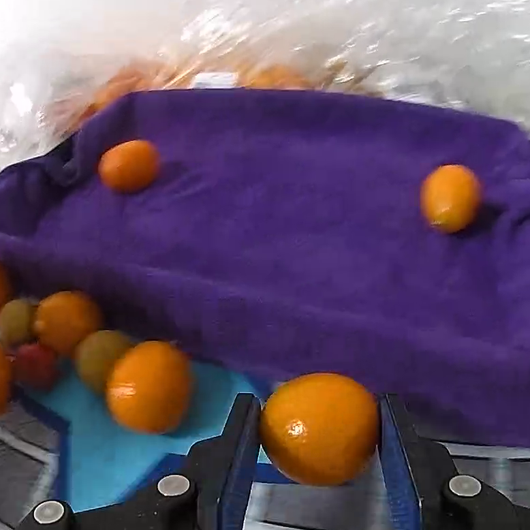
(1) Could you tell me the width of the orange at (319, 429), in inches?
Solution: 1.2 inches
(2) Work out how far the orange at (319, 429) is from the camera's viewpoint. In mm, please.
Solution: 97 millimetres
